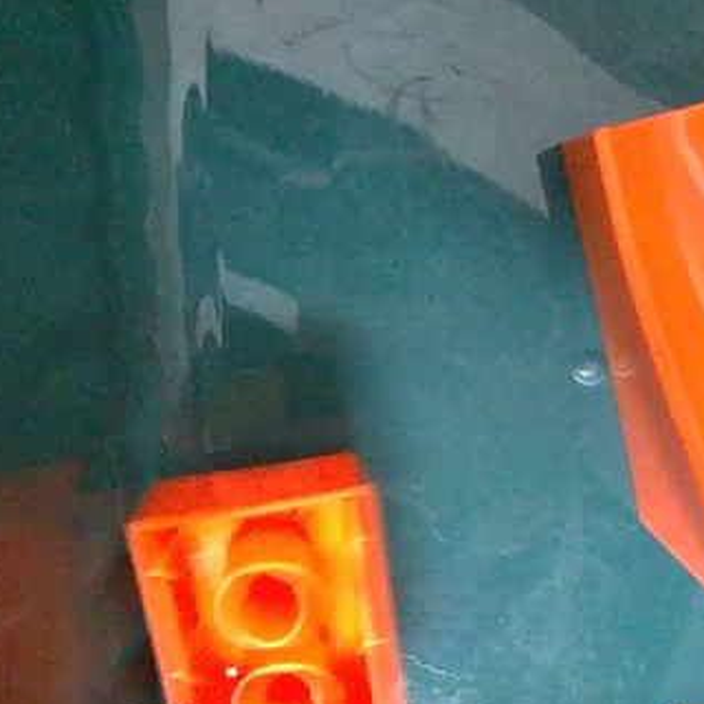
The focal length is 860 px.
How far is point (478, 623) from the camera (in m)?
0.15
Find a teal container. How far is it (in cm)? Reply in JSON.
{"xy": [179, 192], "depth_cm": 12.8}
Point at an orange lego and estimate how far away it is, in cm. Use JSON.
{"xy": [258, 562], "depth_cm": 12.0}
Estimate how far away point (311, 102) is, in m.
0.13
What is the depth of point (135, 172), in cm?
12.3
